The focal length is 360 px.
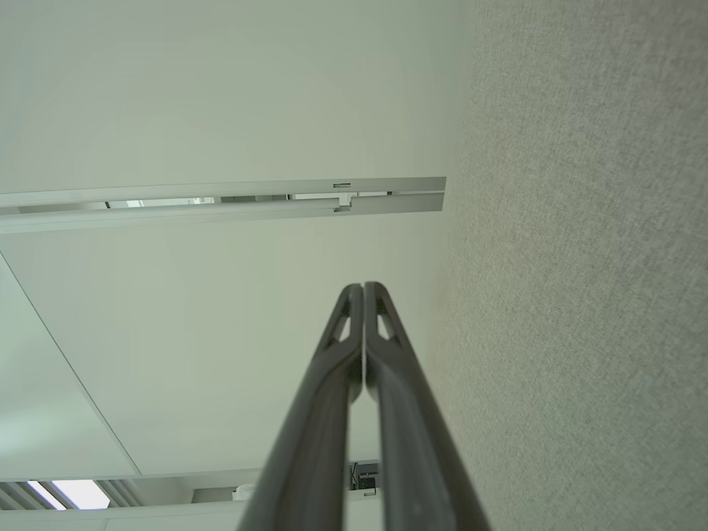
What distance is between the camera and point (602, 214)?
176mm

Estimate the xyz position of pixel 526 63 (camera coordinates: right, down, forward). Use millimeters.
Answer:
(114, -134, 236)

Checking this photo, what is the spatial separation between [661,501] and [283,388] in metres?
1.006

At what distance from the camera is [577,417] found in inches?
7.87

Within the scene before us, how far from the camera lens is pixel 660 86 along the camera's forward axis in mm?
141

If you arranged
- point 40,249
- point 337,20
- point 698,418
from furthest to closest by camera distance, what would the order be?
point 40,249
point 337,20
point 698,418

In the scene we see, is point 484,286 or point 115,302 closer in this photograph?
point 484,286

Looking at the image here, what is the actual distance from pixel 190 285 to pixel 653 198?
2.877 ft

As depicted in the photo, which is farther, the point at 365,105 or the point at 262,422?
the point at 262,422

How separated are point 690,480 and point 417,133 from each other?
2.145ft

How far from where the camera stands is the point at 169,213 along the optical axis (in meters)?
0.757

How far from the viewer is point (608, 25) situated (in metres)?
0.165

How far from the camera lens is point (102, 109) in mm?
644

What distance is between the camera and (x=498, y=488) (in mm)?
304

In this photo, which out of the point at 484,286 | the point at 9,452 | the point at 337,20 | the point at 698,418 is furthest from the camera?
the point at 9,452

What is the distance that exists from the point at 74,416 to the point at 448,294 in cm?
122.5

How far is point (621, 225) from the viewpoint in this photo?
0.165 meters

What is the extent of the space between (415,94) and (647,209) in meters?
0.582

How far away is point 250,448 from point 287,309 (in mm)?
623

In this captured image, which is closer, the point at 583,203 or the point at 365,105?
the point at 583,203

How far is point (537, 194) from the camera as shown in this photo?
230mm

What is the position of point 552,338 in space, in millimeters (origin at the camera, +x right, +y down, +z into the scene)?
(120, 44, 220)

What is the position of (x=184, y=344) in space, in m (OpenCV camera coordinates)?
(-0.449, 0.209, 0.952)
